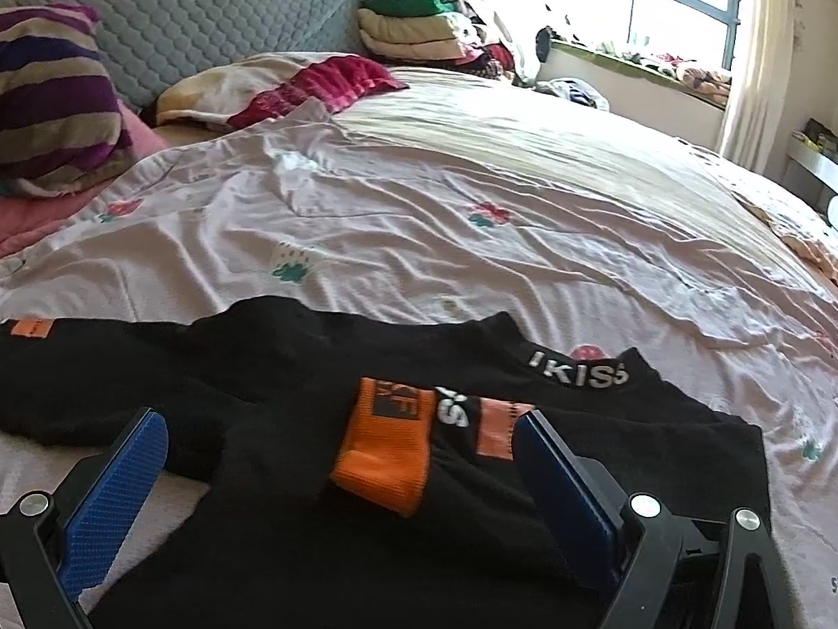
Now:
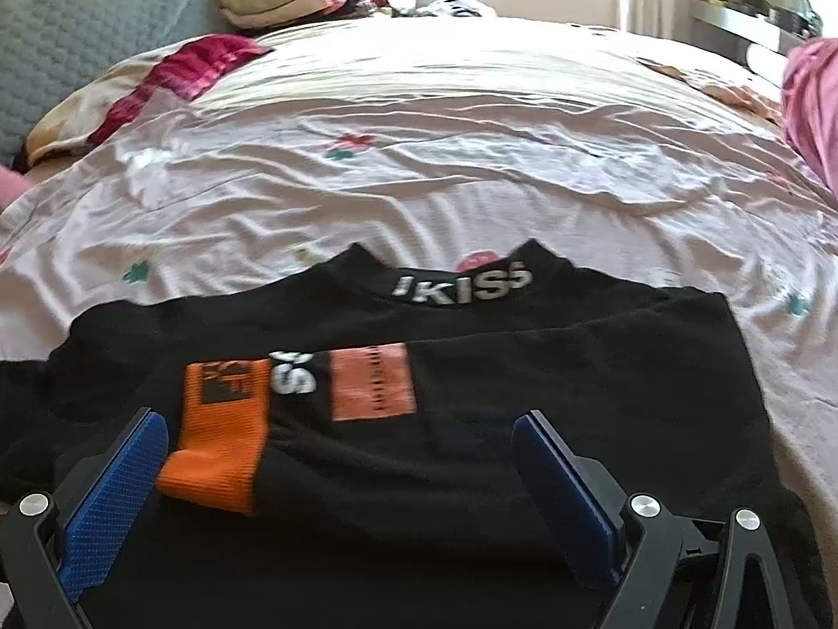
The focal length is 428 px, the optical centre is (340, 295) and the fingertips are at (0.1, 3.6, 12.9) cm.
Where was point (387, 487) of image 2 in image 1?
[519, 512]
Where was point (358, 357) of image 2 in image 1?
[501, 408]
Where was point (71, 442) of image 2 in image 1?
[234, 417]
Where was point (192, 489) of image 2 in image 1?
[366, 485]
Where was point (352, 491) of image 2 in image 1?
[492, 510]
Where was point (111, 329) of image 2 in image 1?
[280, 322]
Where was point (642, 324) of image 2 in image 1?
[698, 435]
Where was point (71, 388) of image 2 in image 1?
[231, 365]
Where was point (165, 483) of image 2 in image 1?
[341, 475]
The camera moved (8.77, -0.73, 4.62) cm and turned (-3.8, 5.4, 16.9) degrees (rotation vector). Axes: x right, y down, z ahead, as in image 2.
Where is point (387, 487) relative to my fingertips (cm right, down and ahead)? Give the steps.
Same point in image 1: (519, 512)
Lens distortion: too large to triangulate
Depth by eye ≈ 16.9 cm
Right of the camera ≈ 2.0 cm
Down from the camera ≈ 8.2 cm
From the fingertips = (right, down, depth) − fingertips = (2.0, 8.2, 16.9) − (0.1, 3.6, 12.9) = (1.9, 4.6, 4.0) cm
Between the fingers? no
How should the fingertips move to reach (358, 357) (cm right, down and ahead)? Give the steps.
Same point in image 1: (501, 408)
Lens distortion: too large to triangulate
Depth by eye ≈ 23.6 cm
Right of the camera = (x − centre x) × depth ÷ focal length = (358 − 340) × 23.6 ÷ 428 = 1.0 cm
Down from the camera = (y − centre y) × depth ÷ focal length = (357 − 295) × 23.6 ÷ 428 = 3.4 cm
From the fingertips = (right, down, depth) − fingertips = (1.0, 3.4, 23.6) − (0.1, 3.6, 12.9) = (0.9, -0.2, 10.7) cm
Between the fingers? no
